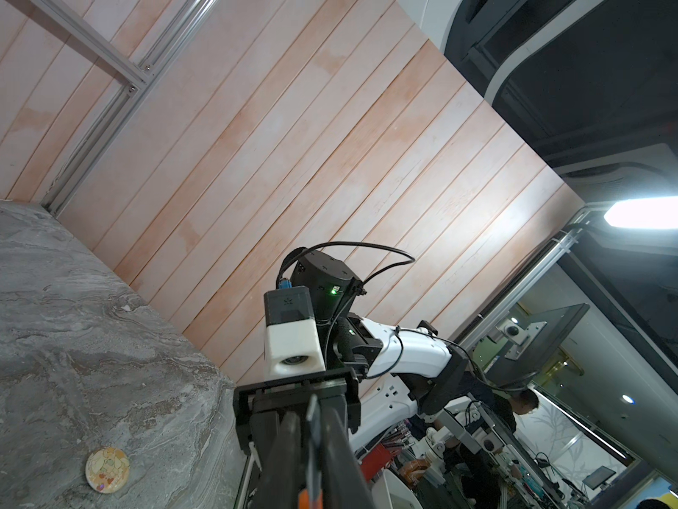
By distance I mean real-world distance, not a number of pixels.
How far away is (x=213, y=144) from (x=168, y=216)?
0.212 m

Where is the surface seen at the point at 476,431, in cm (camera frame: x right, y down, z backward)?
(37.8, 46.1, -82.6)

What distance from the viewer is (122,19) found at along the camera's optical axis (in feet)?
1.780

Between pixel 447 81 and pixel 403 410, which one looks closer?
pixel 403 410

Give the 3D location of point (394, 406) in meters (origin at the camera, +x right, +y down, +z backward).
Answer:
(0.088, 0.233, -0.474)

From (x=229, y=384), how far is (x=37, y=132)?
2.174 ft

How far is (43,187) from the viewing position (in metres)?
0.628

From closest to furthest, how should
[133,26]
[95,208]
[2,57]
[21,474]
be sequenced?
[21,474], [2,57], [133,26], [95,208]

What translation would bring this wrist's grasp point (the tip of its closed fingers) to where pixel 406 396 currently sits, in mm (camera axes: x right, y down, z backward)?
(118, 164, -382)

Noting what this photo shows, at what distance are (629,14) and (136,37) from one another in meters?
2.691

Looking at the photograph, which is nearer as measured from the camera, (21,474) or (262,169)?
(21,474)

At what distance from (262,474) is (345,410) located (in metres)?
0.160

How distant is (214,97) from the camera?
2.298 feet

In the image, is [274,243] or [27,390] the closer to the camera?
[27,390]

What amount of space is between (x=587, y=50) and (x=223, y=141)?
2.701 m

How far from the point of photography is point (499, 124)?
0.794m

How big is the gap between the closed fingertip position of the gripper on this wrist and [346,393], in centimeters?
15.7

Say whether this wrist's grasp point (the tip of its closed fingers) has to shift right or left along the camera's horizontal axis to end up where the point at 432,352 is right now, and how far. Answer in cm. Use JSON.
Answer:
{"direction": "right", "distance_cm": 14.9}

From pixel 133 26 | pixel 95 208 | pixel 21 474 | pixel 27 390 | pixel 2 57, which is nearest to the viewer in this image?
pixel 21 474

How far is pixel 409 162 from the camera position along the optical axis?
781 mm

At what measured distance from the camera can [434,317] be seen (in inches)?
32.15

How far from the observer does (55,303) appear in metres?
0.456

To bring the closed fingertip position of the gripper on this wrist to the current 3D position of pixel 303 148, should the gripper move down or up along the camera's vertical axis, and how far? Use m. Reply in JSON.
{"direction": "up", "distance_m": 0.309}

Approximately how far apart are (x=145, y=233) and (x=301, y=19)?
645 millimetres

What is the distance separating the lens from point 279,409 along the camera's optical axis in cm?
20.7

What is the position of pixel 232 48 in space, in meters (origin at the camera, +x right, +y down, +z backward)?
(-0.268, -0.475, -0.694)

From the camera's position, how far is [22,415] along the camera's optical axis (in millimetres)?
310
